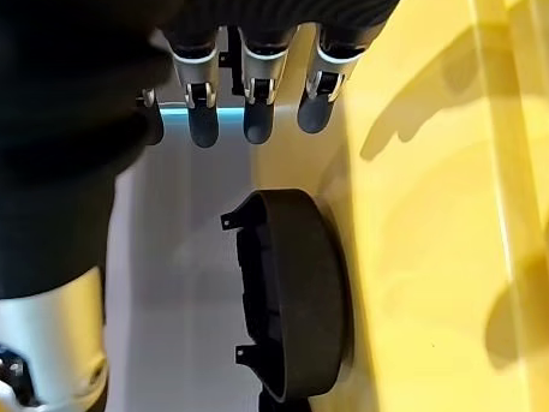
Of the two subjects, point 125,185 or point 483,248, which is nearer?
point 483,248

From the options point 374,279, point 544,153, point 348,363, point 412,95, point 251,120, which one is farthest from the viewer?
point 348,363

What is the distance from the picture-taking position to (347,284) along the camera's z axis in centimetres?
28.8

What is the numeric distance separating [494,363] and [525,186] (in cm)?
7.2

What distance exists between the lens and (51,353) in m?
0.068

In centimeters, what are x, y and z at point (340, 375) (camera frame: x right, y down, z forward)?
(5.2, 13.7, 31.4)

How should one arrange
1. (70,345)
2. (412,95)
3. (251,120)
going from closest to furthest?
(70,345), (251,120), (412,95)

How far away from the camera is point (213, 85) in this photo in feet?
0.512

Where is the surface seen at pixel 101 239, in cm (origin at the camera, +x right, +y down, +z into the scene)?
(-3.1, 0.6, 6.5)

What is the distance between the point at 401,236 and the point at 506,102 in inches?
3.47

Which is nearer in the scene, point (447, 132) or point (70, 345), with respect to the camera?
point (70, 345)

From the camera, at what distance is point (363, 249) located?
10.35 inches

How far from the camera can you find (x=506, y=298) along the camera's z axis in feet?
0.509

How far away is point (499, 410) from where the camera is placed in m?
0.162

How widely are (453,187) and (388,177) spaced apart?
5.3 centimetres

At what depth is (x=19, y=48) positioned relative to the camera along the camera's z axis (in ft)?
0.136

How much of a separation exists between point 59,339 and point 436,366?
0.185 metres

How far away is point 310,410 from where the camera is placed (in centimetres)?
38.8

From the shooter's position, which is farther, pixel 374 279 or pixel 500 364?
pixel 374 279

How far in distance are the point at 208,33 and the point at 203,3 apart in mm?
51

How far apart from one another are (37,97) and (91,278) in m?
0.035

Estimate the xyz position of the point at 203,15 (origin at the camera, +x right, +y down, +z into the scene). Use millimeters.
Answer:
(-15, -40, 79)

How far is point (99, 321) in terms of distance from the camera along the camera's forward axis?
0.074 m
